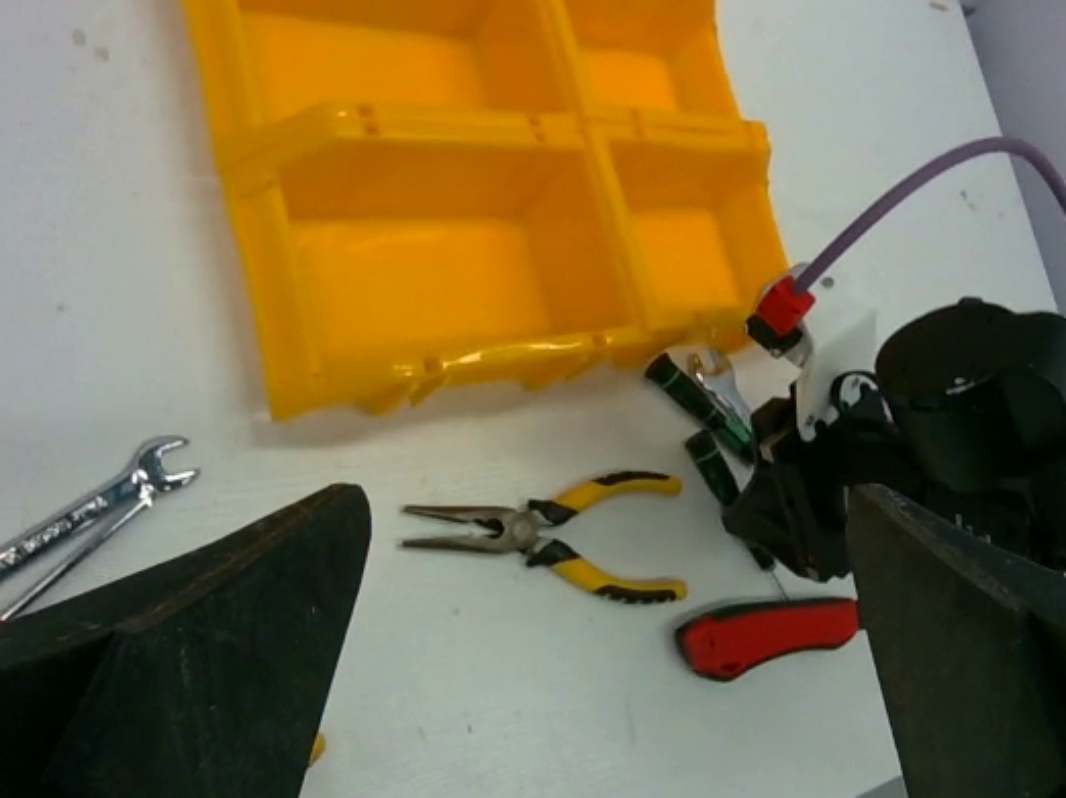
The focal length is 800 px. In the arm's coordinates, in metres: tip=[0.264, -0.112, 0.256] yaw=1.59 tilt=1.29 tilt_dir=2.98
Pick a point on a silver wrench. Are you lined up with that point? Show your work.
Silver wrench: pixel (133, 490)
Going straight down, the gripper lands at: (319, 620)
Gap right in the image ≈ -0.082 m
Gap up in the image ≈ 0.049 m
Image right, in the arm's axes = (cos(yaw), sin(yaw)) = (cos(1.59), sin(1.59)) = (-0.019, 1.000)
Image up, in the arm's axes = (-sin(yaw), cos(yaw)) = (-1.000, -0.019)
Move = gap right · image right + gap up · image up = -0.082 · (-0.019, 1.000) + 0.049 · (-1.000, -0.019) = (-0.047, -0.083) m
Goal = tip + move = (0.264, -0.112) + (-0.047, -0.083) = (0.217, -0.195) m
Distance to move = √((-0.047)² + (-0.083)²) = 0.095 m
Lined up (within 0.02 m)? 0.095 ≥ 0.02, so no
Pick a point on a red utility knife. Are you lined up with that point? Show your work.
Red utility knife: pixel (734, 639)
Going straight down, the gripper lands at: (319, 620)
Gap right in the image ≈ 0.221 m
Gap up in the image ≈ -0.002 m
Image right, in the arm's axes = (cos(yaw), sin(yaw)) = (cos(1.59), sin(1.59)) = (-0.019, 1.000)
Image up, in the arm's axes = (-sin(yaw), cos(yaw)) = (-1.000, -0.019)
Move = gap right · image right + gap up · image up = 0.221 · (-0.019, 1.000) + (-0.002) · (-1.000, -0.019) = (-0.002, 0.221) m
Goal = tip + move = (0.264, -0.112) + (-0.002, 0.221) = (0.262, 0.109) m
Distance to move = √((-0.002)² + 0.221²) = 0.221 m
Lined up (within 0.02 m)? 0.221 ≥ 0.02, so no
